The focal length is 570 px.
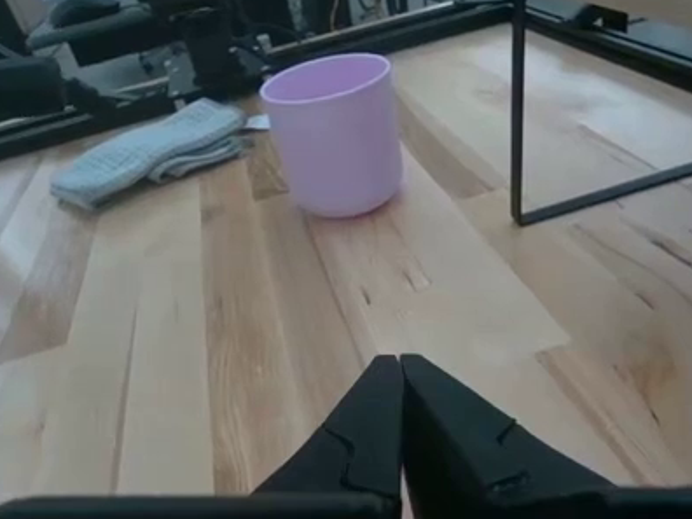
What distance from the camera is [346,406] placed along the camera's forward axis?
0.264ft

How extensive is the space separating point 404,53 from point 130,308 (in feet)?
1.583

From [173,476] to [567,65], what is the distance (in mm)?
512

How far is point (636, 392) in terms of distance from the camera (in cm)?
23.6

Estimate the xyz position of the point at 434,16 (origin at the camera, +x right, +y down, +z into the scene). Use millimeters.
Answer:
(112, -310, 734)

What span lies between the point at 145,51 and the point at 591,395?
97.0 cm

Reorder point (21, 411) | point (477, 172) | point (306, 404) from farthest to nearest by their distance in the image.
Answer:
point (477, 172), point (21, 411), point (306, 404)

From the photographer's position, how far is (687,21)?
165 millimetres

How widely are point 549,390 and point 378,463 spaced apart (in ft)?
0.667

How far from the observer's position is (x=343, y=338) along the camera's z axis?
0.298m

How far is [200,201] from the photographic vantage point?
46.4 centimetres

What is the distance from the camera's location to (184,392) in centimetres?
28.8

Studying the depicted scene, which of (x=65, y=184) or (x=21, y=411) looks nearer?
(x=21, y=411)

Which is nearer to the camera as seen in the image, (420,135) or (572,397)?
(572,397)

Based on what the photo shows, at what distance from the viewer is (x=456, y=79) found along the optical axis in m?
0.583

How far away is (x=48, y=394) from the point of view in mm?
305

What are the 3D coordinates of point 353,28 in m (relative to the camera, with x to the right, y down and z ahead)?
(0.010, -0.301, 0.750)

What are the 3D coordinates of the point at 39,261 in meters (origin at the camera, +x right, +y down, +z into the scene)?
(-0.239, 0.001, 0.436)

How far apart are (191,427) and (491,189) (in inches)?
9.82

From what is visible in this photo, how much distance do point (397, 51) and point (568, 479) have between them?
70.4 centimetres

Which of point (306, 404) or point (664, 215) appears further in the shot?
point (664, 215)

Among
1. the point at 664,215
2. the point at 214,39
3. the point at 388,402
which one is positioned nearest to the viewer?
the point at 388,402

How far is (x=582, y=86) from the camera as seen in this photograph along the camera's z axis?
509 mm
